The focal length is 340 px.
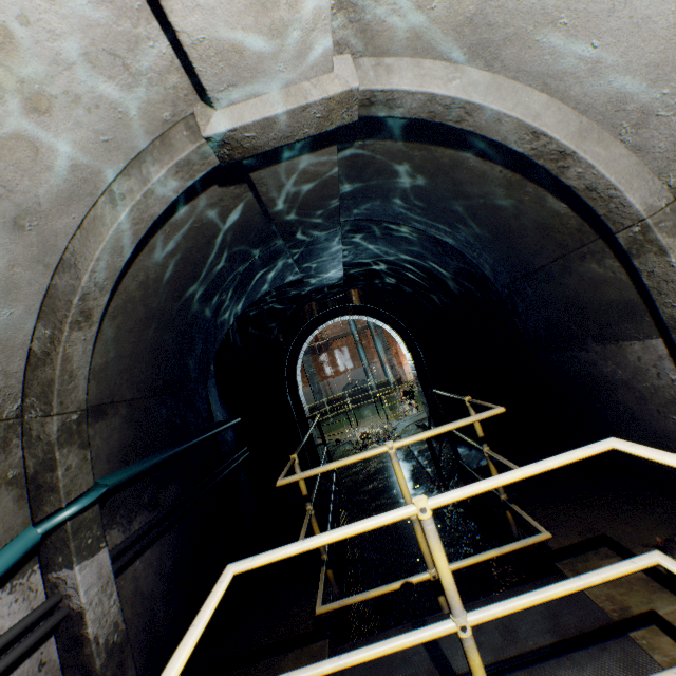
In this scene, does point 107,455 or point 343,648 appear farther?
point 107,455

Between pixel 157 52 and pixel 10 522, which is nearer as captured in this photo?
pixel 157 52

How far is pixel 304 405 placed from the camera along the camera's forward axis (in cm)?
952

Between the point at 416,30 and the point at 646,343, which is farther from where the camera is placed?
the point at 646,343

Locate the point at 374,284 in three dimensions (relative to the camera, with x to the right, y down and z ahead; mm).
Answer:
(903, -1322, 8375)

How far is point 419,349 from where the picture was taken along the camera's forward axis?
913 centimetres

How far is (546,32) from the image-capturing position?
188 centimetres

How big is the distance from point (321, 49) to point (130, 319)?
260 centimetres

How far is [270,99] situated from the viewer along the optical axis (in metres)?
2.21

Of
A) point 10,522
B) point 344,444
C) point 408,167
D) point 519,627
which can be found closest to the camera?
point 10,522

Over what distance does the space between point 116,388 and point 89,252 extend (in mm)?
1337

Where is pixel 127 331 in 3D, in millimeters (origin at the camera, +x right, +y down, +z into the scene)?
(-1914, -62, 3070)

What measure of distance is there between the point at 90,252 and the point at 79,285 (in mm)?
223

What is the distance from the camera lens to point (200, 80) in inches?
77.7

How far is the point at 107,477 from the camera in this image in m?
2.57

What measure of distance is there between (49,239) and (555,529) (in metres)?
4.38

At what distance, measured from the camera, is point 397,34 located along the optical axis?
209cm

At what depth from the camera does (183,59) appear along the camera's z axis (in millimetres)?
1931

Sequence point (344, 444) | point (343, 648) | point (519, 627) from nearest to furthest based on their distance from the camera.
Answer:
point (519, 627)
point (343, 648)
point (344, 444)

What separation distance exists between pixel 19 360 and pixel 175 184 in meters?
1.51

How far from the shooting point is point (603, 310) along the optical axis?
3066mm

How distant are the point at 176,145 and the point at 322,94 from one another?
1.02 meters

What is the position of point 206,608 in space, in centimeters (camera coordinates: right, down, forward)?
(-48, 98, 122)
